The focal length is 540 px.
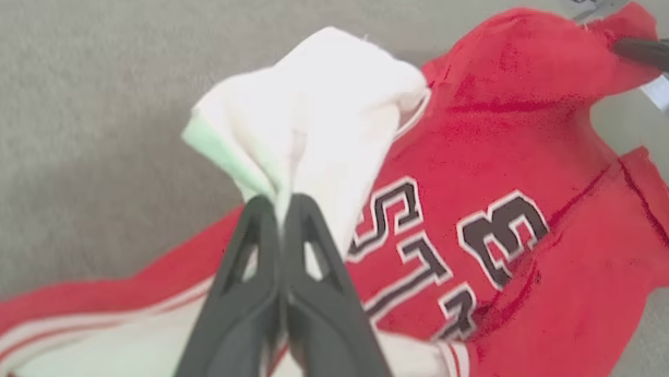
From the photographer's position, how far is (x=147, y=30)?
0.27 metres

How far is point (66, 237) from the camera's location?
0.643 ft

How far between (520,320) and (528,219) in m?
0.07

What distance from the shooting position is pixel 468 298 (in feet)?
0.89

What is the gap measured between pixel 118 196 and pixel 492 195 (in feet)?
0.67

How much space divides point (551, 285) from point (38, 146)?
254mm

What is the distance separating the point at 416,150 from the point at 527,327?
10.4 cm

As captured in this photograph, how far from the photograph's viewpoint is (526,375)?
256 mm

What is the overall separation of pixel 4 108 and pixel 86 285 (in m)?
0.09

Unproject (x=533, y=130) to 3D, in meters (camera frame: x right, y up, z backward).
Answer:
(0.134, 0.041, -0.370)

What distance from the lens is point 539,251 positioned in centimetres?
29.9

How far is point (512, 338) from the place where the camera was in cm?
26.1

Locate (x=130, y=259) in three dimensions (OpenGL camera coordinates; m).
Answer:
(-0.078, -0.027, -0.203)

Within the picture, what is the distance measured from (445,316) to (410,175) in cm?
7.5

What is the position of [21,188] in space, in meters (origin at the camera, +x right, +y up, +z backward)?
(-0.121, 0.000, -0.197)

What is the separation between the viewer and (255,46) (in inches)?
11.50

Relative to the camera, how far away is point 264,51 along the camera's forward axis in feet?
0.96

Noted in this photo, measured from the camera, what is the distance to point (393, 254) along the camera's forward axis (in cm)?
26.4
